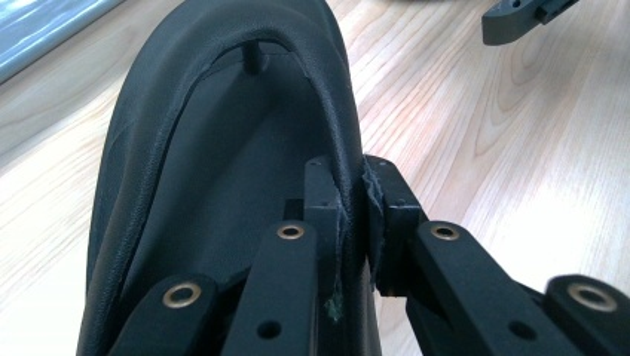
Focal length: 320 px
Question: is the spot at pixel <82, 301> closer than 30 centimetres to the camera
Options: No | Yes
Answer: Yes

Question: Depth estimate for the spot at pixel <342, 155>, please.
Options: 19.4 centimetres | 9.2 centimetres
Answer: 9.2 centimetres

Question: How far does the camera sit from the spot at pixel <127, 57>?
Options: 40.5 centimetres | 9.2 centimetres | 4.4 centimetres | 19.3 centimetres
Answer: 19.3 centimetres

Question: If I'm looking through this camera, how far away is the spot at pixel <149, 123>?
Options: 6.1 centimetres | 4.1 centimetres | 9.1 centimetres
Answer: 9.1 centimetres

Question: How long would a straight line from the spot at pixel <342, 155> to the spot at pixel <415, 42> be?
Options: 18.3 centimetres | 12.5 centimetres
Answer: 18.3 centimetres

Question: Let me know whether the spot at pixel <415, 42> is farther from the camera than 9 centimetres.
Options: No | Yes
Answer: Yes

